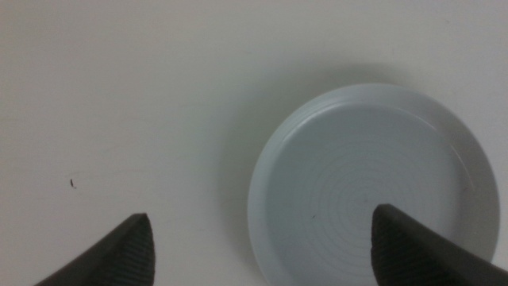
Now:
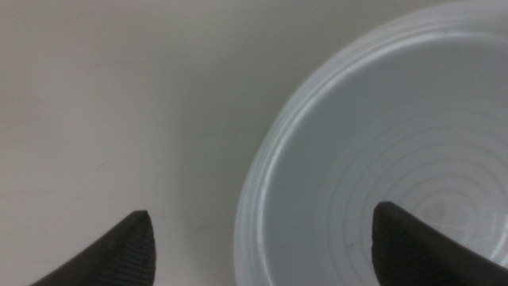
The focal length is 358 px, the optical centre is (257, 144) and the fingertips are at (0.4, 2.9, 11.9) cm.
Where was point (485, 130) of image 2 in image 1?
[388, 154]
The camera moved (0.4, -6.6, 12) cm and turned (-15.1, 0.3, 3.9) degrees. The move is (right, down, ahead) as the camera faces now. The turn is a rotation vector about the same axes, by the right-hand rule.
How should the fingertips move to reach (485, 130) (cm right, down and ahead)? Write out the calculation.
Match in image 1: (388, 154)
Lens distortion: small
With the camera's turn undone = (388, 154) rotated by (15.1, -0.3, -3.9) degrees = (387, 49)
Shift in x = 387 - 485 = -98 px
Pixels from centre = 387 - 257 = 130 px
Depth = (focal length * move right - pixels from centre * move ahead) / shift = (358 * 0.4 - 130 * 12) / (-98) = (143.2 - 1560) / (-98) = -1416.8 / (-98) = 14.5 cm
Right of the camera = (x - centre x) * depth / focal length = (485 - 257) * 14.5 / 358 = 9.2 cm
Down from the camera = (y - centre y) * depth / focal length = (130 - 144) * 14.5 / 358 = -0.6 cm
From the fingertips = (right, down, depth) - fingertips = (9.2, -0.6, 14.5) - (0.4, 2.9, 11.9) = (8.8, -3.5, 2.6) cm
Between the fingers? no
